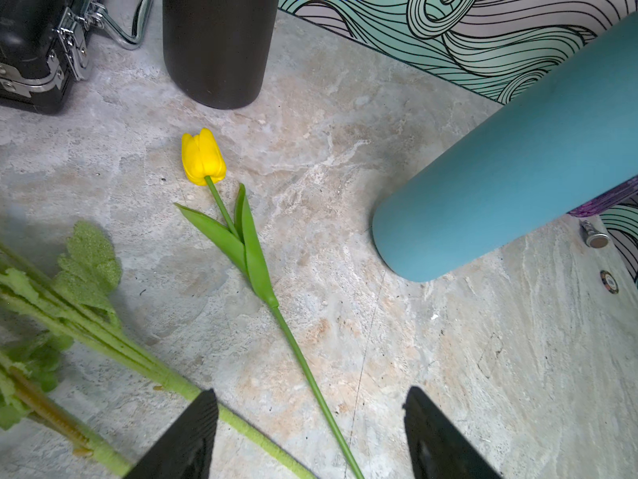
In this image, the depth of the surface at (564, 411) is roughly 33.2 cm.
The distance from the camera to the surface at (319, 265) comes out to 27.1 cm.
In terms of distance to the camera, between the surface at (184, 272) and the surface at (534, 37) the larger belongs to the surface at (534, 37).
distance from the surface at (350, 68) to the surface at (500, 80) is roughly 40.5 cm
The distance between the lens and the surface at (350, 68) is 42.5 cm.
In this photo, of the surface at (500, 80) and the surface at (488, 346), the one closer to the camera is the surface at (488, 346).
